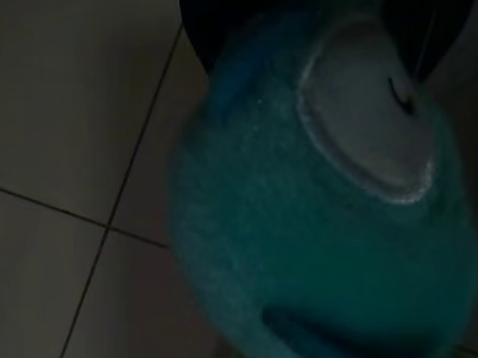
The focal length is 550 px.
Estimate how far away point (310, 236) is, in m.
0.065
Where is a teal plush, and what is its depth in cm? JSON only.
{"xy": [320, 211], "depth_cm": 6.5}
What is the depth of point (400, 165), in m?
0.068
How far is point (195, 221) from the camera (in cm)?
7.0
